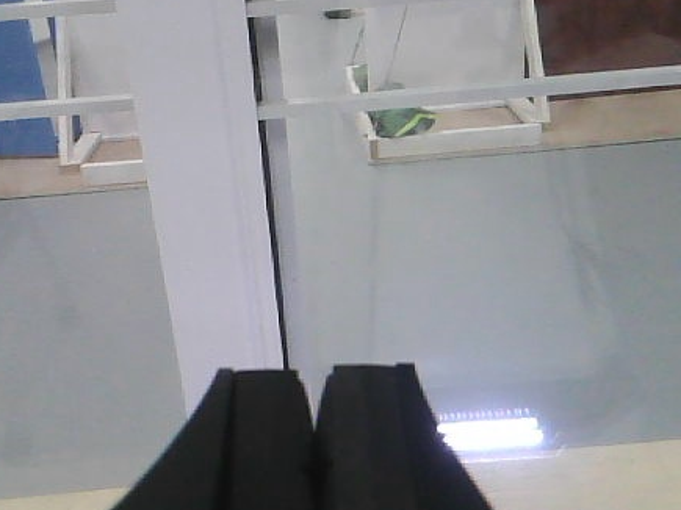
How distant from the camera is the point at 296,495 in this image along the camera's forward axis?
8.7 cm

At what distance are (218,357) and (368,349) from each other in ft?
0.40

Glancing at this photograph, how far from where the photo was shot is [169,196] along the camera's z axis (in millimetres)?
522

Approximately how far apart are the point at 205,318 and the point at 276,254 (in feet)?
0.23

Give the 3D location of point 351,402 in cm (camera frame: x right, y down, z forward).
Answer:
(0.1, 1.9, 10.0)

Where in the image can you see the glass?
[487, 260]

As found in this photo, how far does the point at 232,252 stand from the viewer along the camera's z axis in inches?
21.38

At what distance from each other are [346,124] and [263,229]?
93 millimetres

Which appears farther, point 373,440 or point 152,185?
point 152,185

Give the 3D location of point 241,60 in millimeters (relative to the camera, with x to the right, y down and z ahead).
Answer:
(-62, -123, 483)

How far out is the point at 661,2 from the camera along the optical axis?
494mm

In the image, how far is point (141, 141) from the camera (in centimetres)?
50.4

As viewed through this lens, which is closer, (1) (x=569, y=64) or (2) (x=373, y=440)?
(2) (x=373, y=440)

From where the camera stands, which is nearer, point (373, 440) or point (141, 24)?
point (373, 440)

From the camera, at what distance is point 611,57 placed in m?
0.50

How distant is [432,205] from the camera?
0.56m

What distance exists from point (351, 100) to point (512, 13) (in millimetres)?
117

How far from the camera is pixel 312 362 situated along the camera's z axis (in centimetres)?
61.5
